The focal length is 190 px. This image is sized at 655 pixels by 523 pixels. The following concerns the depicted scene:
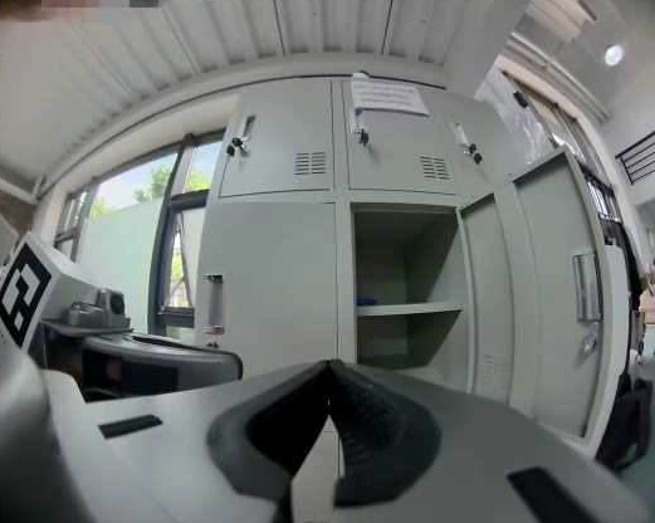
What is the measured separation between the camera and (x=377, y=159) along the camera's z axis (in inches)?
15.56

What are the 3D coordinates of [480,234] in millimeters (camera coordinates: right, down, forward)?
(308, -56, 318)

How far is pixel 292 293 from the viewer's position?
1.087 feet

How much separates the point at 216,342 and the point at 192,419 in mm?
318

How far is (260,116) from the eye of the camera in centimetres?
43.6

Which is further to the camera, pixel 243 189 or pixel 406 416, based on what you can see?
pixel 243 189

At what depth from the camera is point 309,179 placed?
387mm

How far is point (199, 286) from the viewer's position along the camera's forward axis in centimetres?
31.3

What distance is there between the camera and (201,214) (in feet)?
3.97

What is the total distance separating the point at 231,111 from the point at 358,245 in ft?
4.82

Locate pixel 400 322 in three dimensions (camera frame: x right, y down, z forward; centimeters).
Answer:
(29.3, 24.6, 71.4)

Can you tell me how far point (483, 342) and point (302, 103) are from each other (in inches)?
28.52

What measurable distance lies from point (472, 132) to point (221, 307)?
0.78m

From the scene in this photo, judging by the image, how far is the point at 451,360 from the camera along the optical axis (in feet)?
1.26

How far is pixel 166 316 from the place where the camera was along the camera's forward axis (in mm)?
1039

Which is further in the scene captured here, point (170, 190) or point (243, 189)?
point (170, 190)

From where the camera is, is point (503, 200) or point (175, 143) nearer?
point (503, 200)

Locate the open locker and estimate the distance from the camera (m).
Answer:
(404, 294), 0.729 m
